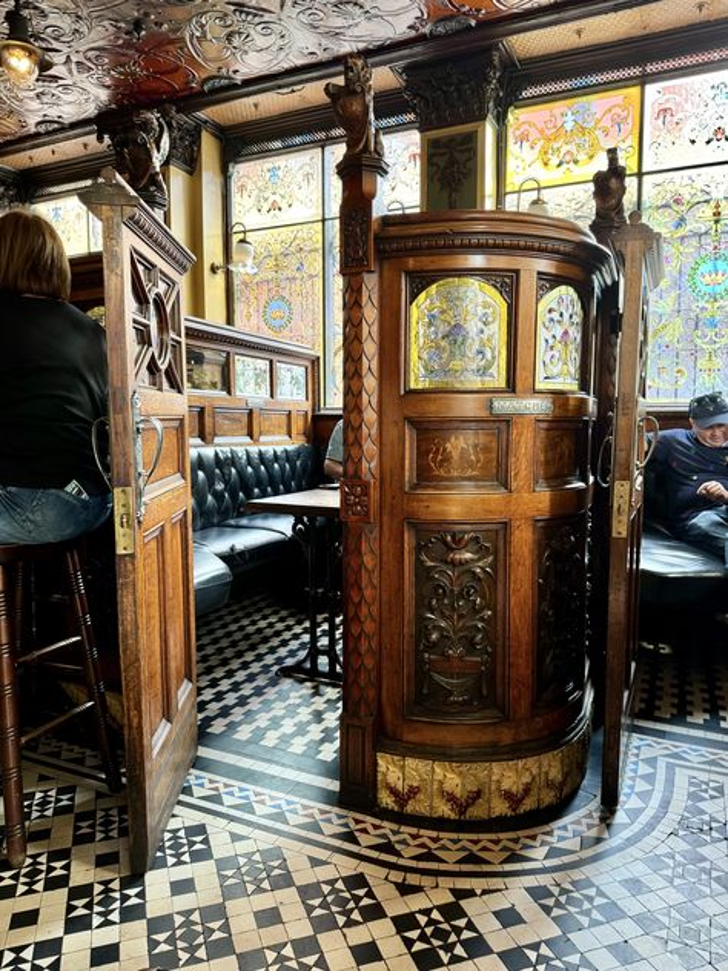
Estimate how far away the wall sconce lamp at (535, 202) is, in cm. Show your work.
Endpoints: (533, 176), (533, 213)
True size ≈ 23.2 cm
Apparent size = 213 − 176 = 37 px
Focal length ≈ 660 px
Depth = focal length × true size ÷ apparent size = 660 × 23.2 ÷ 37 = 413.8 cm
